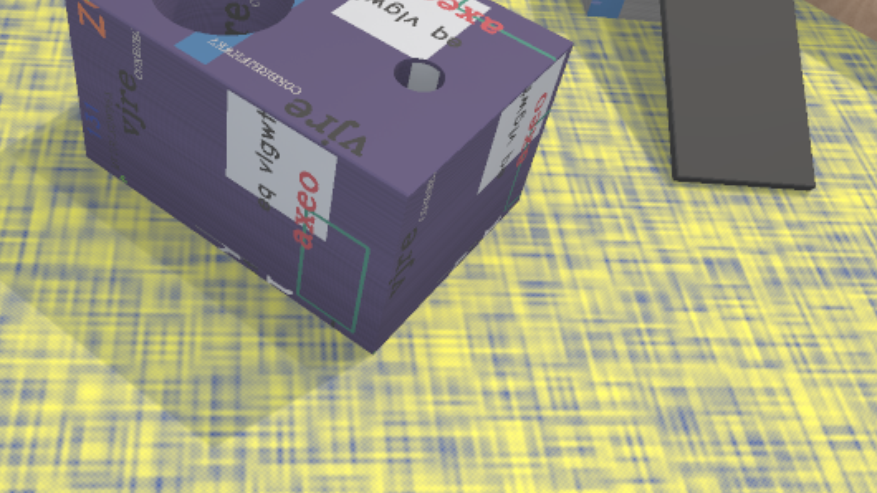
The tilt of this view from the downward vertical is 42 degrees.
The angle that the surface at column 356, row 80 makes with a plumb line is 90 degrees.
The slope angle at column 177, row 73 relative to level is 90 degrees.
